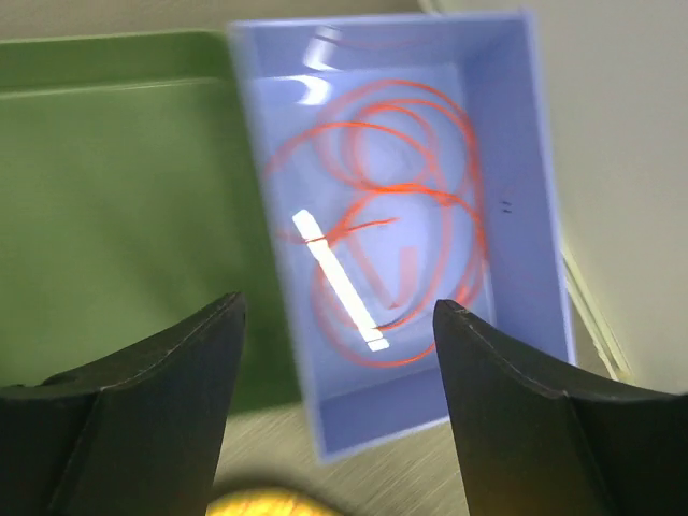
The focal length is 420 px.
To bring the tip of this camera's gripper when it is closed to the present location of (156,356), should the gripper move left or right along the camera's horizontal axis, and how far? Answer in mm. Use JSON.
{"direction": "left", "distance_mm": 38}

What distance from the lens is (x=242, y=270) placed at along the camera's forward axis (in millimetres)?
267

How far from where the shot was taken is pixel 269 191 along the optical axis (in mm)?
267

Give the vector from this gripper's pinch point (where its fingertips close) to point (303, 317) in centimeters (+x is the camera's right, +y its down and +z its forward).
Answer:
(-2.5, 2.2, 12.9)

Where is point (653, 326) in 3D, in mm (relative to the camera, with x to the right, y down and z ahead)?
(254, 57, 344)

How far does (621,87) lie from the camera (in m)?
0.261

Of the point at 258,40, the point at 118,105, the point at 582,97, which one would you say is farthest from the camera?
the point at 582,97

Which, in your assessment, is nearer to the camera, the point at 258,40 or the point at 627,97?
the point at 258,40

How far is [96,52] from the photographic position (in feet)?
0.655

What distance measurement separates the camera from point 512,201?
264 mm

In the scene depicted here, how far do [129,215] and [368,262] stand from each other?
152mm

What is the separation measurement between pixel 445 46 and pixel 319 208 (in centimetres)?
13.3

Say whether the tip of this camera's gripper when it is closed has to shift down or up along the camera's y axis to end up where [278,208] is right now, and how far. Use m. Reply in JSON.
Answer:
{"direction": "up", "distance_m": 0.050}

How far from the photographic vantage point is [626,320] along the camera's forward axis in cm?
35.7

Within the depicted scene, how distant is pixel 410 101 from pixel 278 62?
96 mm

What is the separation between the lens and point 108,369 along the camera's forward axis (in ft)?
0.267

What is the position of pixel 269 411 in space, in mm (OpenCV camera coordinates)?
(-51, 102, 279)

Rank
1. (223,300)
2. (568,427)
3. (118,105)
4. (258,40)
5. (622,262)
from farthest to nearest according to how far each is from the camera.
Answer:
(622,262) → (118,105) → (258,40) → (223,300) → (568,427)

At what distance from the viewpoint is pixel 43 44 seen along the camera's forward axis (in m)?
0.183

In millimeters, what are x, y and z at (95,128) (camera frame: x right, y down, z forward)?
(-144, -74, 239)

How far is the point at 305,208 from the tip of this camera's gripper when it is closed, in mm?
137

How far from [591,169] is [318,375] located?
254mm

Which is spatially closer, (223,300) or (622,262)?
(223,300)

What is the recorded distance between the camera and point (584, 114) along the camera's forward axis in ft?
0.965

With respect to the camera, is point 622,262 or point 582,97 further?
point 622,262

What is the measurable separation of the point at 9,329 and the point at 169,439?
8.25 inches

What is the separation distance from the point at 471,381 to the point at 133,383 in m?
0.078
